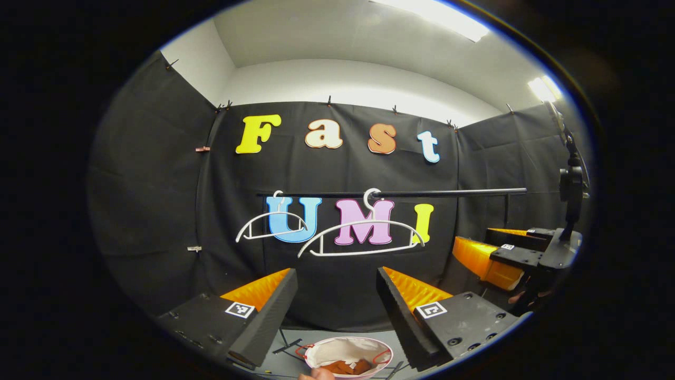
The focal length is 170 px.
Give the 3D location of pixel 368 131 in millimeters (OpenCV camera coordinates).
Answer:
(213, -477, 1051)

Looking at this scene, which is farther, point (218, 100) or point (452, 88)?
point (452, 88)

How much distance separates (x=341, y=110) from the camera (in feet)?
3.46

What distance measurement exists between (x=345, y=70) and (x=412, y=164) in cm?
114.6

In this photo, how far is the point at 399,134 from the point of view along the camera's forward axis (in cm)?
105.8

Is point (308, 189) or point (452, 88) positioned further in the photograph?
point (452, 88)

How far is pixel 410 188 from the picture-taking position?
3.415ft

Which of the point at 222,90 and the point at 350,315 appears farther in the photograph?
the point at 222,90

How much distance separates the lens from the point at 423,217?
3.361 ft

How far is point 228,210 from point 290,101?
983 mm

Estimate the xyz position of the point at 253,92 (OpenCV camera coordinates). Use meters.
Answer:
(-0.701, -0.969, 1.046)

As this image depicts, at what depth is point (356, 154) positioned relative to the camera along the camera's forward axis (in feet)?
3.39

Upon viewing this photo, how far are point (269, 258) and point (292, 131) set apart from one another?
3.071 ft

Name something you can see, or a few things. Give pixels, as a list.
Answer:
- orange clothes [345,367]
- laundry hamper [321,351]

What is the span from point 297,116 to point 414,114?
0.90 metres

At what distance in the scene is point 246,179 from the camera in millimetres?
953

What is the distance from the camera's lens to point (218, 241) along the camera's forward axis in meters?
0.87

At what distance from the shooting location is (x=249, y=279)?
896 mm
